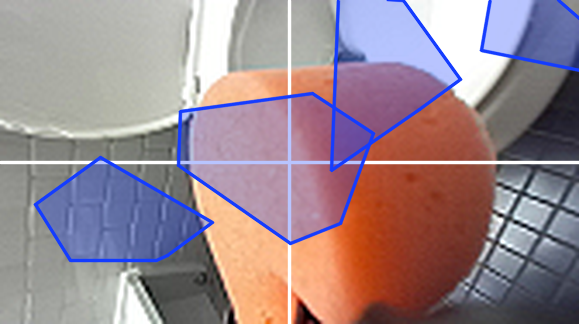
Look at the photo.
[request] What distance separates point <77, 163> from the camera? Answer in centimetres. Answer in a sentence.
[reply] Point <77, 163> lies at roughly 73.1 cm from the camera.
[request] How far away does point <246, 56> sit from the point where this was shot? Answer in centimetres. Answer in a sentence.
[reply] Point <246, 56> lies at roughly 51.4 cm from the camera.
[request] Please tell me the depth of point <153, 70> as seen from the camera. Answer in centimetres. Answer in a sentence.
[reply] Point <153, 70> has a depth from the camera of 50.4 cm.
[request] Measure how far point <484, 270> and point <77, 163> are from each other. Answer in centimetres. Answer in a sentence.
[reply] Point <484, 270> and point <77, 163> sit about 91.8 cm from each other.
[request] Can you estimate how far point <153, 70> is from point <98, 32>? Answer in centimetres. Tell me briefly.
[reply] Straight-line distance, point <98, 32> to point <153, 70>: 9.2 cm.
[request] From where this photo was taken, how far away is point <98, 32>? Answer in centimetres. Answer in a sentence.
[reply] Point <98, 32> has a depth from the camera of 46.3 cm.
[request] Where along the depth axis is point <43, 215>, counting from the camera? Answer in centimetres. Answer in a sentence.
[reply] The camera sees point <43, 215> at a depth of 71.6 cm.
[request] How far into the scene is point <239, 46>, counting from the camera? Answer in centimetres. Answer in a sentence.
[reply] Along the camera's viewing axis, point <239, 46> is 50.1 cm out.
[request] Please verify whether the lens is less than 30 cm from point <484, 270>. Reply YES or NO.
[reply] NO
